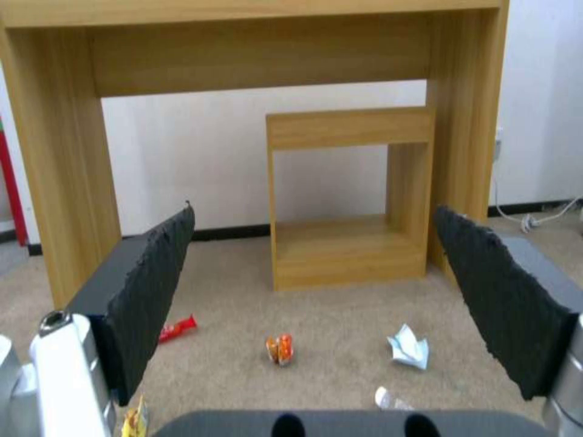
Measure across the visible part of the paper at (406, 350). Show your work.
True size ≈ 8.0 cm
Edges: (403, 363), (412, 332)
Apparent size = √((412 − 403)² + (363 − 332)²) = 32 px
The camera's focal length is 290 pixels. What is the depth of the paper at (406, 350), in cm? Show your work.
Distance = focal length × true size ÷ apparent size = 290 × 8.0 ÷ 32 = 72.5 cm
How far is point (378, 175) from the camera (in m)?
1.521
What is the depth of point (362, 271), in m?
1.095
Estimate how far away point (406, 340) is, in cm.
77.4
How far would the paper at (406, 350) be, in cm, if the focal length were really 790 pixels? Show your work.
Distance = focal length × true size ÷ apparent size = 790 × 8.0 ÷ 32 = 197.5 cm
